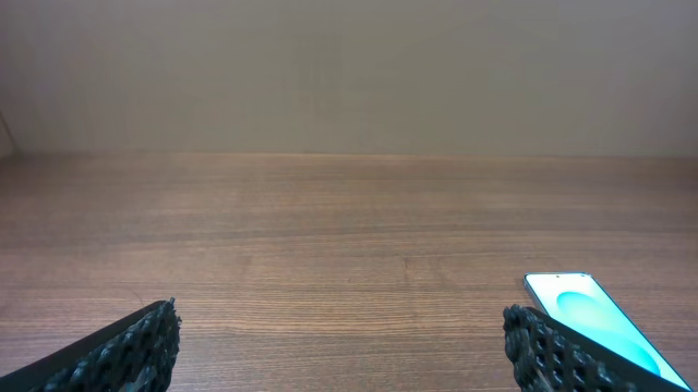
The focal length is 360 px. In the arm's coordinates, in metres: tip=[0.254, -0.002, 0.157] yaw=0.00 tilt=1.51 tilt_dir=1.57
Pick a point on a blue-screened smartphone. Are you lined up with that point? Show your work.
Blue-screened smartphone: pixel (568, 294)
Where the gripper would land if lowered vertically: below the image
Offset right in the image ≈ 0.211 m
Offset up in the image ≈ 0.178 m
Image right, in the arm's axes = (cos(yaw), sin(yaw)) = (cos(0.00), sin(0.00)) = (1.000, 0.000)
Image up, in the arm's axes = (-sin(yaw), cos(yaw)) = (0.000, 1.000)
Move = offset right * image right + offset up * image up = 0.211 * (1.000, 0.000) + 0.178 * (0.000, 1.000) = (0.211, 0.178) m
New position = tip + move = (0.254, -0.002) + (0.211, 0.178) = (0.465, 0.176) m
Distance to move = sqrt(0.211^2 + 0.178^2) = 0.276 m
Lined up (within 0.02 m)? 0.276 >= 0.02, so no
